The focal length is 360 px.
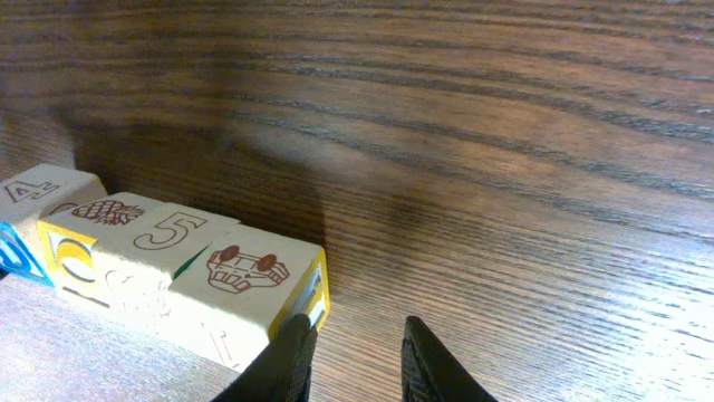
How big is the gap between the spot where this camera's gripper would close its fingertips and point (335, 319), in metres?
0.030

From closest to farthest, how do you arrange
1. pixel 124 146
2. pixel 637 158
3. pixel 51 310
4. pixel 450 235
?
pixel 637 158, pixel 450 235, pixel 124 146, pixel 51 310

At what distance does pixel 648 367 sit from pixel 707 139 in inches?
2.30

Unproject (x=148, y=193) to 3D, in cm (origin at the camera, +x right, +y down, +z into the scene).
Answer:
(-7.8, -0.2, 13.7)

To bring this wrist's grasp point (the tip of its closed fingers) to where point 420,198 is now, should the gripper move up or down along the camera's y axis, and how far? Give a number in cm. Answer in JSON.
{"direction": "up", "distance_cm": 3.5}

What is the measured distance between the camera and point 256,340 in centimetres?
8.8

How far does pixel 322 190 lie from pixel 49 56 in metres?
0.117

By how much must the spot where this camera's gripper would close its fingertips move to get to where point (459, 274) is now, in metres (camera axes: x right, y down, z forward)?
(0.030, -0.014, 0.007)

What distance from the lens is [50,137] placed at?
0.147 metres

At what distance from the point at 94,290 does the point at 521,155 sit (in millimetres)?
130

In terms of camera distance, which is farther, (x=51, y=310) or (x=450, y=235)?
(x=51, y=310)

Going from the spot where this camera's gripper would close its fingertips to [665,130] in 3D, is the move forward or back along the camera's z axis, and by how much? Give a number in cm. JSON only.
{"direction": "back", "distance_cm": 2.0}

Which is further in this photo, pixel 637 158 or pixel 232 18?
pixel 232 18

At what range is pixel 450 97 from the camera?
88 mm

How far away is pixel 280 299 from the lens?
0.301 feet

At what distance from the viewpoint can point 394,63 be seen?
0.090 m

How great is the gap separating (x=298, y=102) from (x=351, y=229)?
40mm

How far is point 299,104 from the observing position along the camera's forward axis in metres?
0.103

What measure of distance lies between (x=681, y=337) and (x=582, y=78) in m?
0.067

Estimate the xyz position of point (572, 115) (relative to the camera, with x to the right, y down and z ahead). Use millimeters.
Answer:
(49, -19, 80)

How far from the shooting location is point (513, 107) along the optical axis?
0.275 feet

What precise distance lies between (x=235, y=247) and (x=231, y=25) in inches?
2.51

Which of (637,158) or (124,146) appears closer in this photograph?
(637,158)

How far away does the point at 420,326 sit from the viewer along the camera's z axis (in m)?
0.084

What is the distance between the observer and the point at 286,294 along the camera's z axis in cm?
9.3

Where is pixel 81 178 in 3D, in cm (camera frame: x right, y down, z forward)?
(-10.0, -0.8, 13.2)

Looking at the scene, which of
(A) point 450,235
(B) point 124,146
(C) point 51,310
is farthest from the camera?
(C) point 51,310
